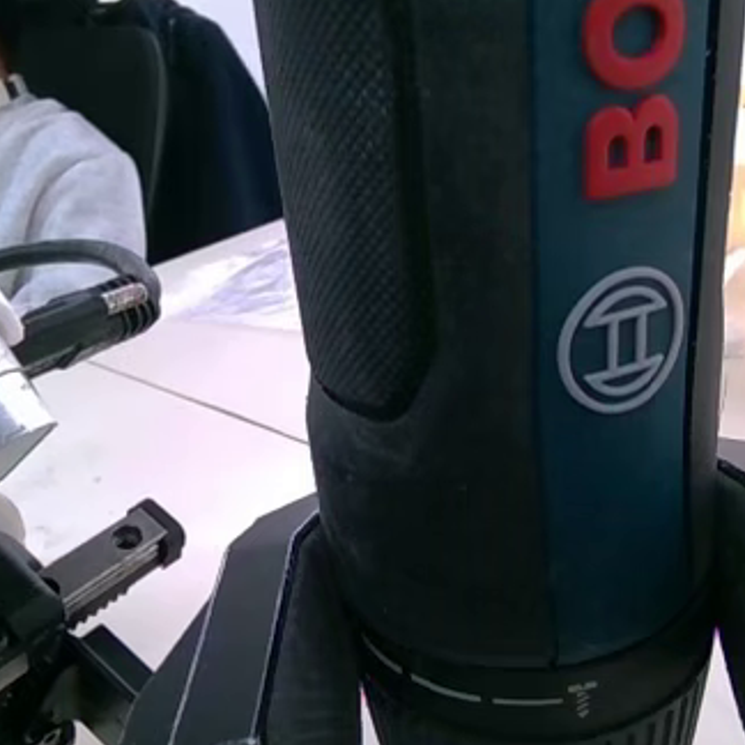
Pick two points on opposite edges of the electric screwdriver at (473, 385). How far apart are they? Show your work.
Real size ≈ 3.3 cm
Endpoints: (311, 385), (718, 385)
Apparent size = 718 - 311 = 407 px
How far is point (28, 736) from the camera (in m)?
0.176
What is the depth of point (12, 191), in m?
0.898
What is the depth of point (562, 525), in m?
0.070
